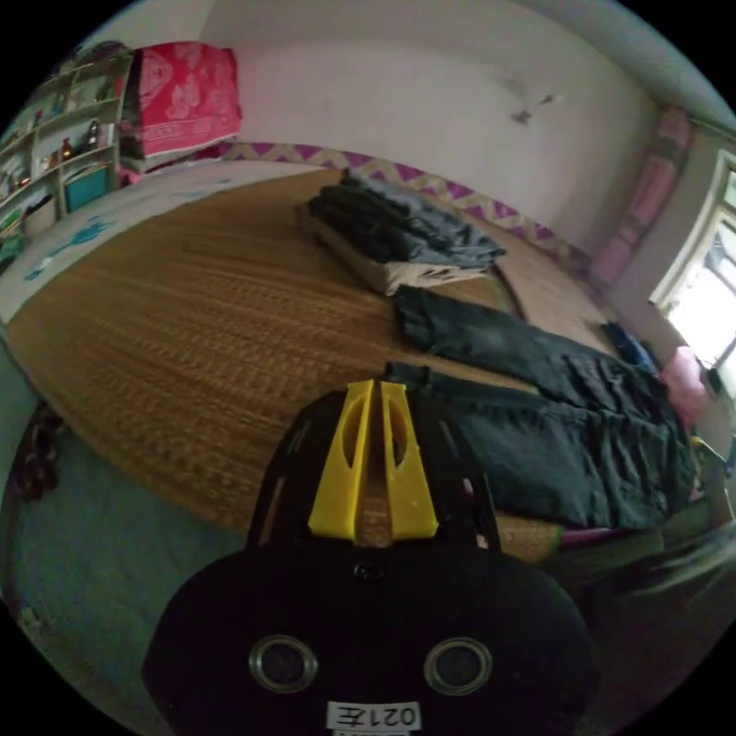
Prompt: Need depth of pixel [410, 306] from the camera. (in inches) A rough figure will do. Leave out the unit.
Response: 17

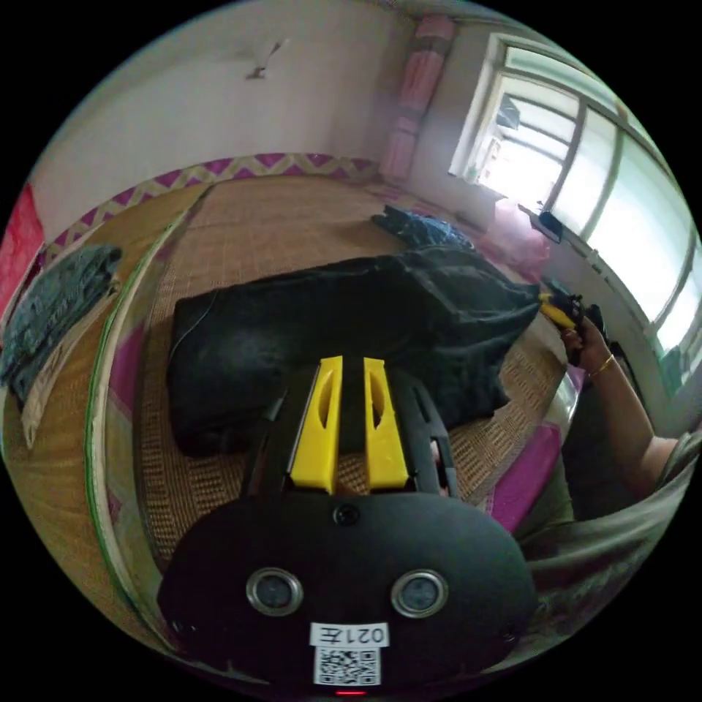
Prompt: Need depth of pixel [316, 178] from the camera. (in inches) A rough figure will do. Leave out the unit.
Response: 55

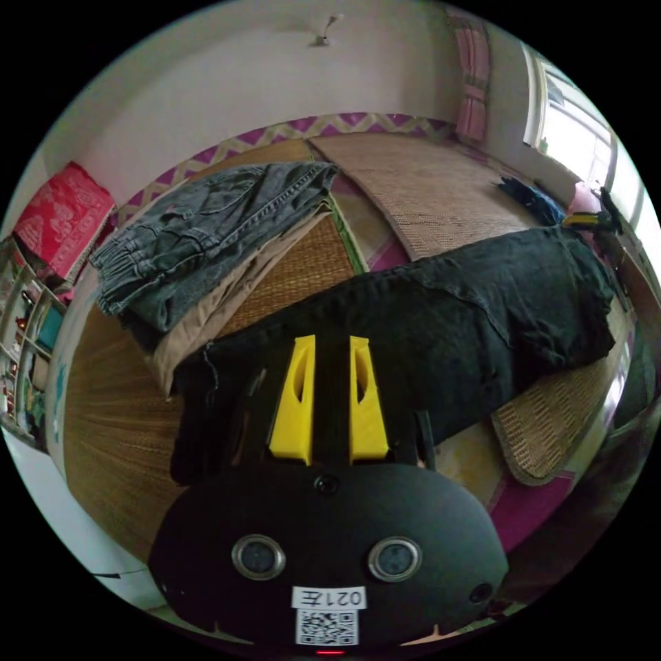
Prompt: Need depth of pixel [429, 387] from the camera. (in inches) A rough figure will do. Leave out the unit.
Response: 8

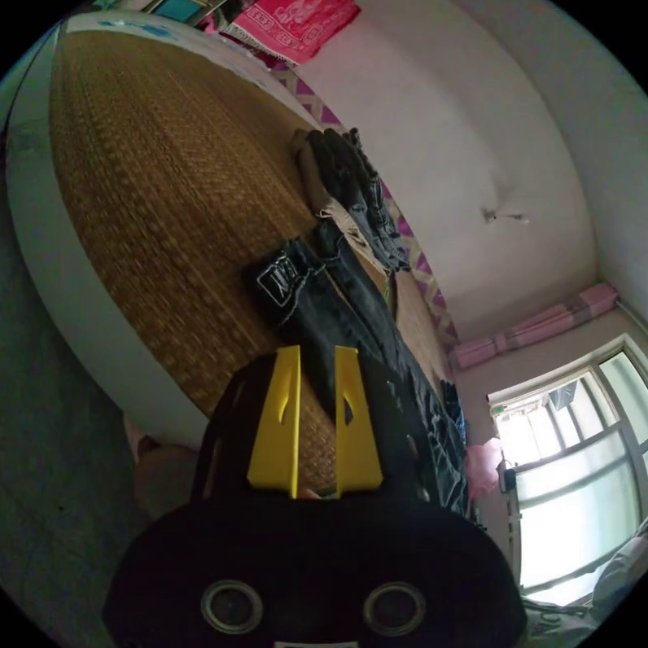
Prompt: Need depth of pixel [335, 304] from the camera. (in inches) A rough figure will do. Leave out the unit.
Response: 14

